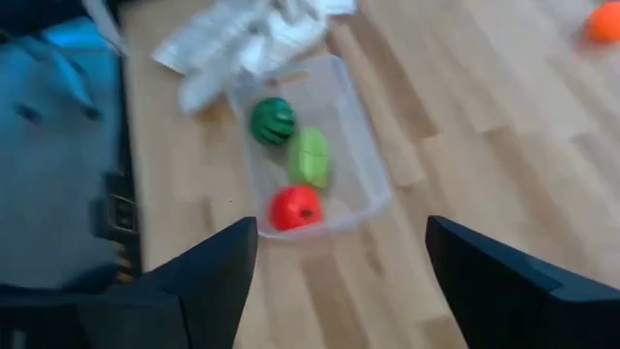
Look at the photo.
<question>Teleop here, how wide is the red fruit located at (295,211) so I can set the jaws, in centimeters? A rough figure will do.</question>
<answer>6cm.</answer>
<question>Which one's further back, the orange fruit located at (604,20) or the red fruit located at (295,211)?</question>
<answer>The orange fruit.</answer>
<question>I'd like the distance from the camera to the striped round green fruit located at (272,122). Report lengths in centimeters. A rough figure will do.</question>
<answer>37cm.</answer>
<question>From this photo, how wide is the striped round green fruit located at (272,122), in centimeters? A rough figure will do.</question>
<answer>5cm.</answer>
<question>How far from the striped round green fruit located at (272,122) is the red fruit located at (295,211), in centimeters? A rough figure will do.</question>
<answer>11cm.</answer>
